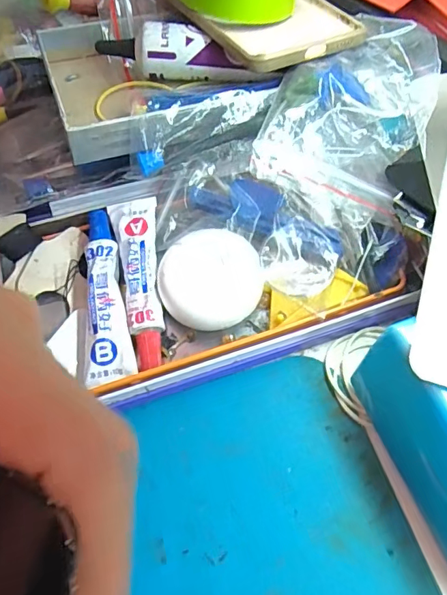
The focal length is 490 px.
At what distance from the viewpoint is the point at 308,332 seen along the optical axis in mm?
213

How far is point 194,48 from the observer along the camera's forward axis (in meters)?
0.250

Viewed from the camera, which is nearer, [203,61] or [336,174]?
[336,174]

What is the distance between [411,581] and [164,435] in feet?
0.332

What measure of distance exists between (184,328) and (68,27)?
188 millimetres

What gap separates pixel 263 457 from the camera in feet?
0.661

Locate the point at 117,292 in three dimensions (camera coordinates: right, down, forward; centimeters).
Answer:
(-4.7, -0.3, 22.2)

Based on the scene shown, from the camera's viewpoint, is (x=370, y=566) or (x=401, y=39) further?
(x=401, y=39)

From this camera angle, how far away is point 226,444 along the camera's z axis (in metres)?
0.204

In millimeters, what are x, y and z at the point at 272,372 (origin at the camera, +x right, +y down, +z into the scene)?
(22, 32, 218)

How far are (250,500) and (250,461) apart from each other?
14mm

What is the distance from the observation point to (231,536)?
18.9cm

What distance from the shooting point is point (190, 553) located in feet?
0.611

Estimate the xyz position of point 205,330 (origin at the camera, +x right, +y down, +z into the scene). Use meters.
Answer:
(-0.008, 0.014, 0.222)

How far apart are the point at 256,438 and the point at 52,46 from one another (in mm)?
243

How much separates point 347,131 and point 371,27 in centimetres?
7.6

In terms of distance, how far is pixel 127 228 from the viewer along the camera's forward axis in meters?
0.232

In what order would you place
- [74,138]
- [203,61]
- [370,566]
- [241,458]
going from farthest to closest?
[203,61]
[74,138]
[241,458]
[370,566]

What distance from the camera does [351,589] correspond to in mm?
178

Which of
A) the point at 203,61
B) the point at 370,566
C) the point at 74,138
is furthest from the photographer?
the point at 203,61

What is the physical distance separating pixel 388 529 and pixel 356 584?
2.2 centimetres

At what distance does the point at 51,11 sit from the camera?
0.938 feet
